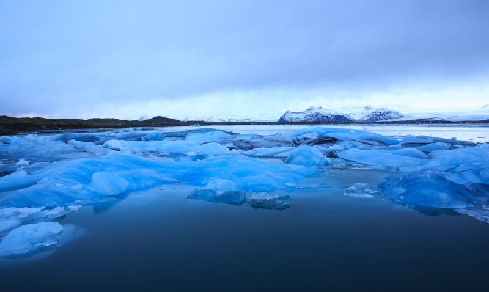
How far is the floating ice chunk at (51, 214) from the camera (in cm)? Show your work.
Opposite edges: (43, 216), (66, 211)
Real span: about 31.9 cm
Span in the image = sqrt((66 - 43)^2 + (216 - 211)^2) = 24 px
Focal length: about 270 px
Depth = focal length * real span / span in the image = 270 * 31.9 / 24 = 358.9 cm
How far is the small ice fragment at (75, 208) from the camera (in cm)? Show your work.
Opposite edges: (66, 207), (82, 207)
Real span: about 22.7 cm
Span in the image = 82 - 66 = 16 px
Depth = focal length * real span / span in the image = 270 * 22.7 / 16 = 383.1 cm
